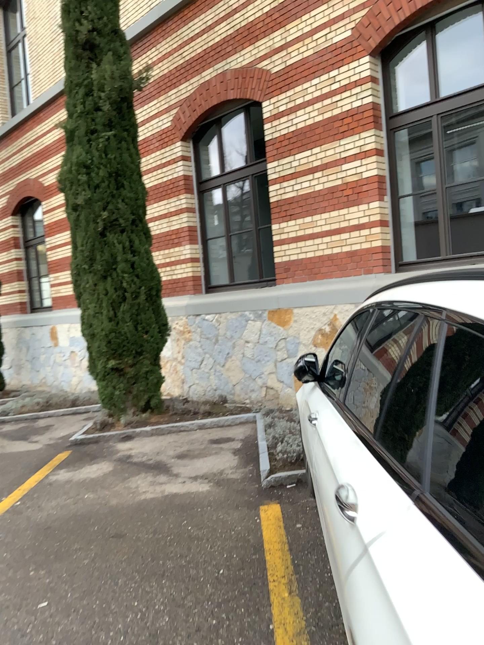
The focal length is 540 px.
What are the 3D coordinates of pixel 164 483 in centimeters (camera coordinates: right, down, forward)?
(-66, 145, 464)

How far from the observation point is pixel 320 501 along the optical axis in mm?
1908

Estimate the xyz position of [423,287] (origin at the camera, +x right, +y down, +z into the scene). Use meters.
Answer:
(0.54, -0.08, 1.59)

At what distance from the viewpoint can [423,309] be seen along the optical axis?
137cm

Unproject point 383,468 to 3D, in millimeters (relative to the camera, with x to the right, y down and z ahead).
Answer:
(344, 370, 1299)

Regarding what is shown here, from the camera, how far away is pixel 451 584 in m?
0.79

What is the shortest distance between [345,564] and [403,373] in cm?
54

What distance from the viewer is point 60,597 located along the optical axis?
291 centimetres

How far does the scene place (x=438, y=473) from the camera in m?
1.04

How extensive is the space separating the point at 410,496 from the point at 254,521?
2.73m

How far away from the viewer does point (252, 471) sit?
477cm

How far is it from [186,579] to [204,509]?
1019 mm

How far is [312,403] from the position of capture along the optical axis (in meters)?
2.51

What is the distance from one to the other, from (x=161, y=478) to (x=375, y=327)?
3.43m

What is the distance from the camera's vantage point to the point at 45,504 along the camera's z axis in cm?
445

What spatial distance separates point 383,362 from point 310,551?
190 cm

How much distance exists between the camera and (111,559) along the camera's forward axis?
10.8 feet
